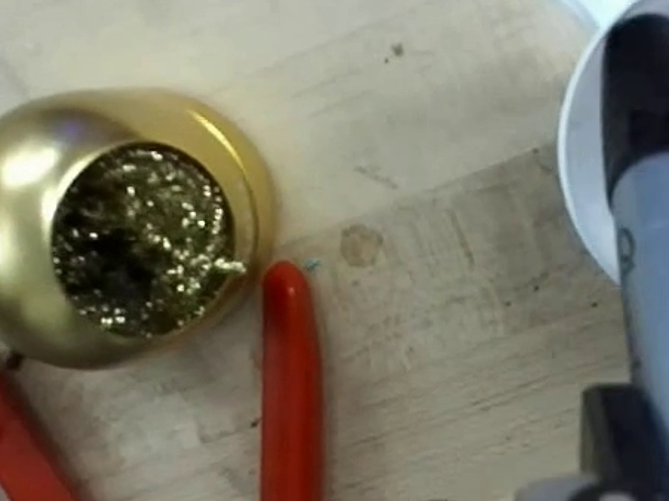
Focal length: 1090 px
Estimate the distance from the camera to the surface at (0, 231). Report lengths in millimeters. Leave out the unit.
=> 256
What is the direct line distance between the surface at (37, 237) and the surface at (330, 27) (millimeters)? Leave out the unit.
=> 98
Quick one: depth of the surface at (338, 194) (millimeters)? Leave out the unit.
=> 308
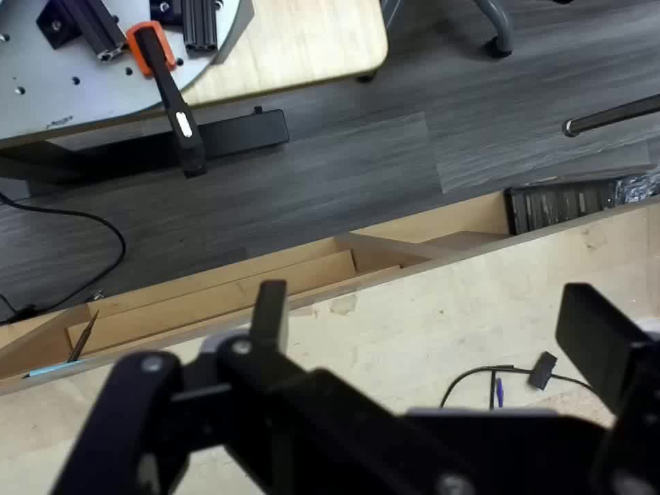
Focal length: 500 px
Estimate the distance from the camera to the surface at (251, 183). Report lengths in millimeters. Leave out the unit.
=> 1326
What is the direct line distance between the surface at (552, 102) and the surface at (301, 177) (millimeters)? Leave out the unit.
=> 783
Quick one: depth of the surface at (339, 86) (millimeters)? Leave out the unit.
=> 1362
